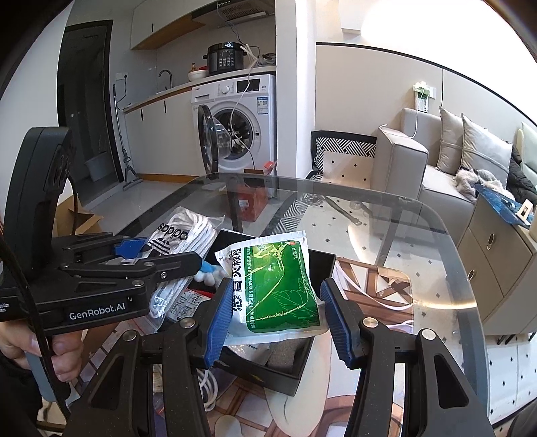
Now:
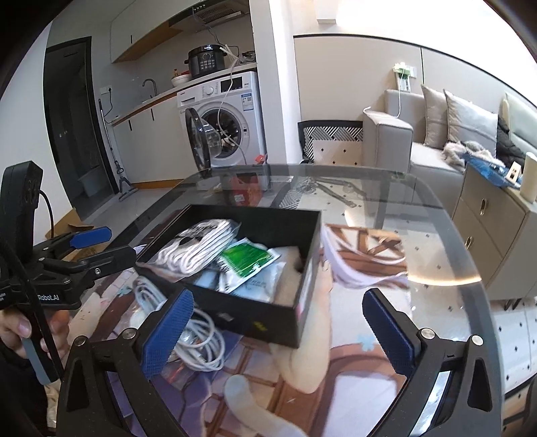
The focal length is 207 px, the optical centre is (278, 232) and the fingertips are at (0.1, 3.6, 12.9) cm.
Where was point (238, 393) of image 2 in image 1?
[228, 433]
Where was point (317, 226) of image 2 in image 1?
[331, 271]
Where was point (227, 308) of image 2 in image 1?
[223, 357]
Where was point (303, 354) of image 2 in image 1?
[298, 402]
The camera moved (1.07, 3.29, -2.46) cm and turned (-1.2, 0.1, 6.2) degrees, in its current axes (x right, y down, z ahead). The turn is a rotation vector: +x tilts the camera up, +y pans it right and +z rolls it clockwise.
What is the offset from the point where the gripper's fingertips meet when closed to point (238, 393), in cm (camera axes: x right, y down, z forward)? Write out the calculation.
Same point in image 1: (228, 433)
Lens distortion: too large to triangulate
Depth by eye ≈ 13.6 cm
Right of the camera ≈ -3.5 cm
Down from the camera ≈ 13.8 cm
From the fingertips = (right, down, depth) − fingertips = (-3.5, 13.8, 13.6) − (0.1, 3.6, 12.9) = (-3.6, 10.2, 0.7) cm
Between the fingers? no
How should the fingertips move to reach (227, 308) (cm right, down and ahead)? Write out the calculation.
Same point in image 1: (223, 357)
Lens distortion: too large to triangulate
Depth by eye ≈ 15.2 cm
Right of the camera ≈ -4.0 cm
Down from the camera ≈ 5.9 cm
From the fingertips = (right, down, depth) − fingertips = (-4.0, 5.9, 15.2) − (0.1, 3.6, 12.9) = (-4.1, 2.3, 2.3) cm
Between the fingers? no
